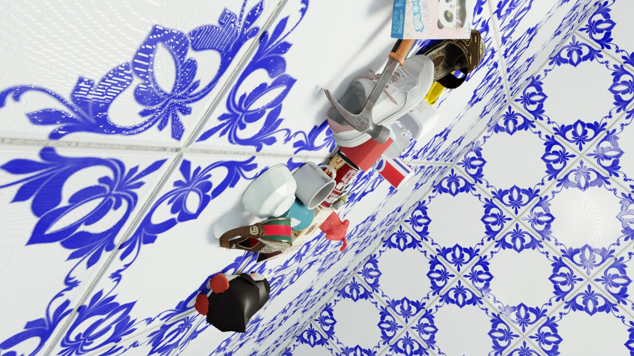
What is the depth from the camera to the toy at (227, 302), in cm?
111.1
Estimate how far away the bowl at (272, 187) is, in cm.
87.7
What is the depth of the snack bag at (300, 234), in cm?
111.9
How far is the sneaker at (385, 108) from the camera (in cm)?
83.9
